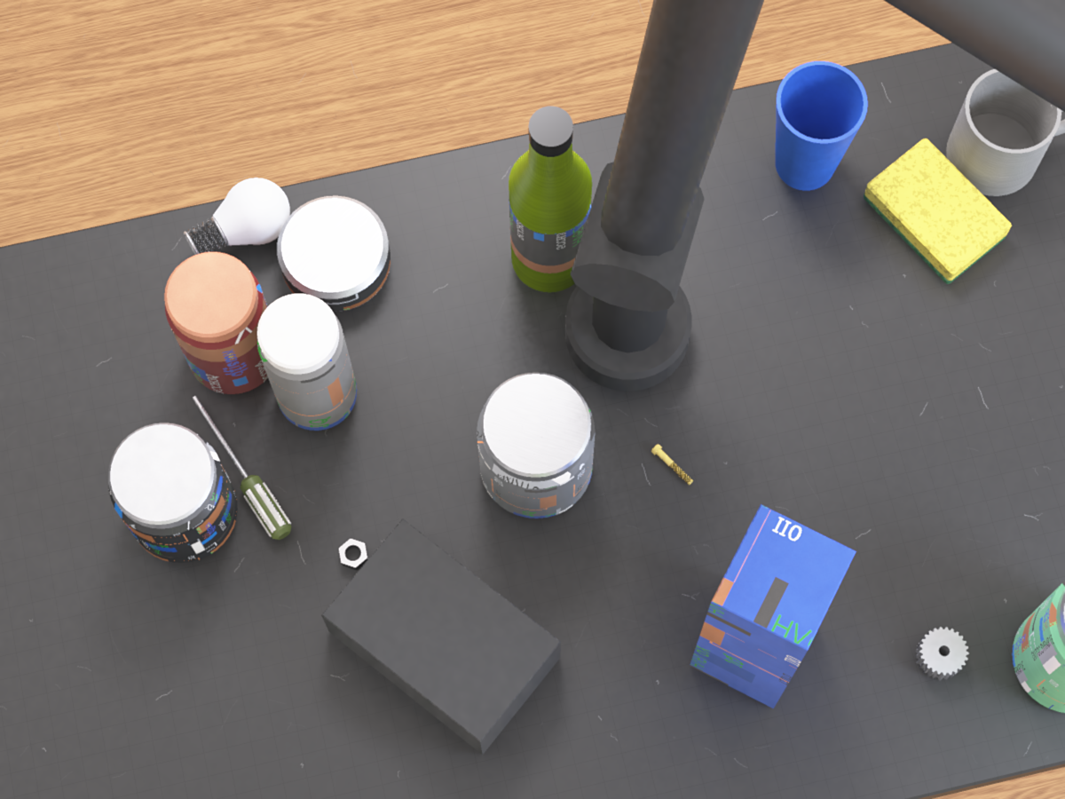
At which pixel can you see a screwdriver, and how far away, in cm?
[256, 493], 156.4 cm

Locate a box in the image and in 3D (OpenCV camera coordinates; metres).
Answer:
[769,605], at (0.151, 0.131, 1.340)

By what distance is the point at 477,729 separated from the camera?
1467 mm

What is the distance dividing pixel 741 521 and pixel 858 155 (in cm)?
31.5

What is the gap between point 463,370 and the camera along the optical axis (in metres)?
1.611

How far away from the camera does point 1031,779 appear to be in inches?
95.63

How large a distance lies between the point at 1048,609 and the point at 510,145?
55.7cm

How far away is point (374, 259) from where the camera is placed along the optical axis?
5.259 ft

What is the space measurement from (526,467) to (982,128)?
1.589 ft

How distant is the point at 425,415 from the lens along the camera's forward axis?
1600 mm

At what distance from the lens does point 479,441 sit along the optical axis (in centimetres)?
150.3

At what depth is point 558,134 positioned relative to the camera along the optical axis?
1420mm

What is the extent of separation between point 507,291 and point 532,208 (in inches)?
5.86

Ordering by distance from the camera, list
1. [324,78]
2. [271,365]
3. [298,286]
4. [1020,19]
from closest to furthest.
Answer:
[1020,19], [271,365], [298,286], [324,78]

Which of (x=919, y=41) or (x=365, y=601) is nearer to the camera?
(x=365, y=601)

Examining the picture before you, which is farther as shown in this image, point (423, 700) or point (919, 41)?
point (919, 41)

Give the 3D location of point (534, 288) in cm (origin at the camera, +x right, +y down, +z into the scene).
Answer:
(0.2, -8.6, 162.9)

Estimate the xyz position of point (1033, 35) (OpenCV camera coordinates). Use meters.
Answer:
(0.240, -0.174, 1.010)

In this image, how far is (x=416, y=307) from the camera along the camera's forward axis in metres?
1.628
